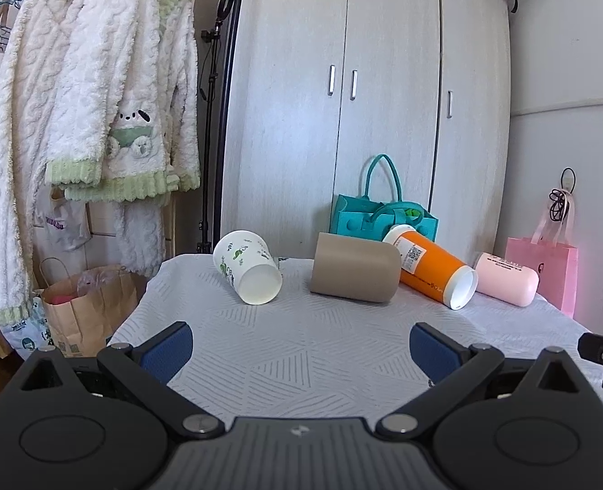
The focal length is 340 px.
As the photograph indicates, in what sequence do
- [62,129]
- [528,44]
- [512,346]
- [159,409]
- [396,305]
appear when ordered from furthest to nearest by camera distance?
[528,44]
[62,129]
[396,305]
[512,346]
[159,409]

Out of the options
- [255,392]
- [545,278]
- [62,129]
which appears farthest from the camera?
[545,278]

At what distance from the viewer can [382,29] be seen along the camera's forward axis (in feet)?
3.03

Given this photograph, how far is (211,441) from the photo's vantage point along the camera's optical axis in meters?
0.05

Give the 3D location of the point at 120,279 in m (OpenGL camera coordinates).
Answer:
(-0.557, -0.105, -0.934)

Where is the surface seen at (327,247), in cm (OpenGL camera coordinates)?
(3.0, -0.3, -39.0)

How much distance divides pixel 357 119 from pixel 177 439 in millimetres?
1048

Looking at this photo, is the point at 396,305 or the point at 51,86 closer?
the point at 396,305

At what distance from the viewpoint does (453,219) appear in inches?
44.51

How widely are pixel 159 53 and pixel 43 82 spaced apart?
305 millimetres

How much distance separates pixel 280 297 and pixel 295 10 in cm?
91.8

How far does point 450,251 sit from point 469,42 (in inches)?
31.24

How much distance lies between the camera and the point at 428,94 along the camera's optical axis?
39.40 inches

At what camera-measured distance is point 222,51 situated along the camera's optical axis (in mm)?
1026

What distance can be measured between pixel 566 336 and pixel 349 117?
0.85m

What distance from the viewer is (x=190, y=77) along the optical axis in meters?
0.83

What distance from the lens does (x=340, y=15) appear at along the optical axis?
2.928 feet

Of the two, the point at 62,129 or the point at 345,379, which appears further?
the point at 62,129

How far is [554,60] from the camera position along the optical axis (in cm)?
79.3

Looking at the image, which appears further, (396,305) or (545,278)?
(545,278)

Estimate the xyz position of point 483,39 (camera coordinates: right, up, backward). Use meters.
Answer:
(0.692, 0.779, -0.969)

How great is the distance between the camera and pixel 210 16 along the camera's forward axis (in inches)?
41.94

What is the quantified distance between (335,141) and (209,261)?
0.67 metres
